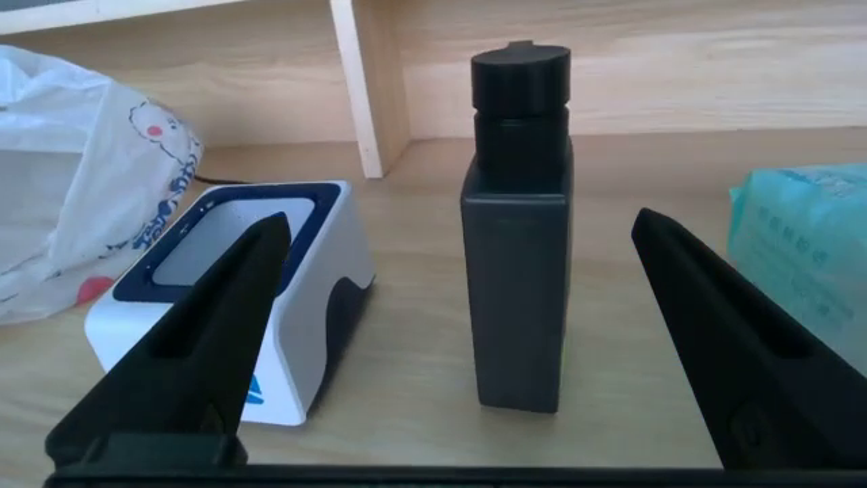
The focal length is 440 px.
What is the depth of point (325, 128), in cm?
49.2
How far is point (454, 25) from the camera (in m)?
0.409
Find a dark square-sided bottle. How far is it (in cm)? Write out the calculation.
Position in the image: (518, 231)
Endpoints: (463, 224), (571, 228)
Size in the image = sqrt((571 - 463)**2 + (228 - 224)**2) = 108 px
Real size ~ 3.5 cm
Distance = focal length * real size / size in the image = 440 * 3.5 / 108 = 14.3 cm
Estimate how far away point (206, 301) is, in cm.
8.8
